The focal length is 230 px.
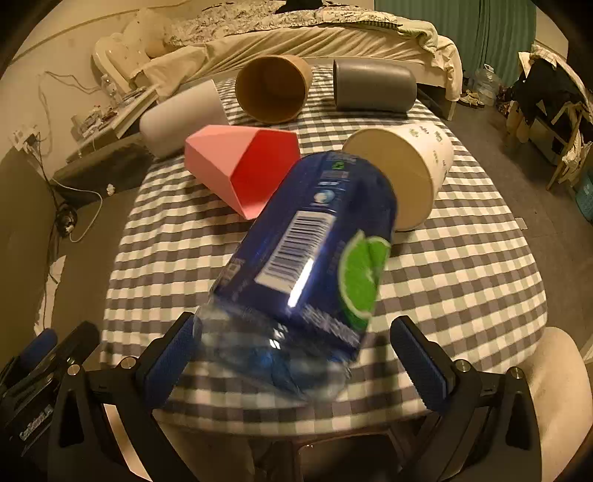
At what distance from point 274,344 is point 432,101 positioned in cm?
186.6

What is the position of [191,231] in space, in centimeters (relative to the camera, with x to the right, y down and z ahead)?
(-8.6, -1.5, 17.3)

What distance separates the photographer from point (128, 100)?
0.67 metres

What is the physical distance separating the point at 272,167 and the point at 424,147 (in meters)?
0.10

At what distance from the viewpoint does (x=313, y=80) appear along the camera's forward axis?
324 mm

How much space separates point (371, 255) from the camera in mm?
91

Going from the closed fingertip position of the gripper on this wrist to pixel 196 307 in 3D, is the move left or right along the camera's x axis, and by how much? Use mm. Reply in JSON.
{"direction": "left", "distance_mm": 68}

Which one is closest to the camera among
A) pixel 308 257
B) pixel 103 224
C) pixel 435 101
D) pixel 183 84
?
pixel 308 257

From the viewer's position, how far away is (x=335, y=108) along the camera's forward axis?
255 millimetres

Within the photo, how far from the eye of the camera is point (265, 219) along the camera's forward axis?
9.3 cm

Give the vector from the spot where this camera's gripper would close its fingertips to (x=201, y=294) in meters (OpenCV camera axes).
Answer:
(-0.066, -0.006, 0.015)

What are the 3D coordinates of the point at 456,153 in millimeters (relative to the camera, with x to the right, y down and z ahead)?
(183, -110, 197)

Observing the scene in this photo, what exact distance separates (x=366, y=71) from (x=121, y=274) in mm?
329

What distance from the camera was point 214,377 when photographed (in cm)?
11.6

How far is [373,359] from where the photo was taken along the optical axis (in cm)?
11.4

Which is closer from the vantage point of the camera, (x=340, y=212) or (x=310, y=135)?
(x=340, y=212)

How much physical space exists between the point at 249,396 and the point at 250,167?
0.14m

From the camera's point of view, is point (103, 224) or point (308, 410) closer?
point (308, 410)

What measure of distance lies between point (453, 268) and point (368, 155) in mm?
98

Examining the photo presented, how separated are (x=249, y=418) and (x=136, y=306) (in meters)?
0.12

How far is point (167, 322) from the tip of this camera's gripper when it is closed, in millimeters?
93

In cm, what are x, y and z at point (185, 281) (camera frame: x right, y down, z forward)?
(-8.0, 2.3, 15.0)

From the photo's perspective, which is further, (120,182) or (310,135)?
(120,182)

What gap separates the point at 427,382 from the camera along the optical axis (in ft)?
0.22

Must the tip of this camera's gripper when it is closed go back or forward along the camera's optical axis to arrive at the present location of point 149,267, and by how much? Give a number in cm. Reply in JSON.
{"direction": "forward", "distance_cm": 3.0}

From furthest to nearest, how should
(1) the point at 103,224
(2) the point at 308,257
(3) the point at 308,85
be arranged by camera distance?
(1) the point at 103,224 > (3) the point at 308,85 > (2) the point at 308,257

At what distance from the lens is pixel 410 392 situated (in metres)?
0.10
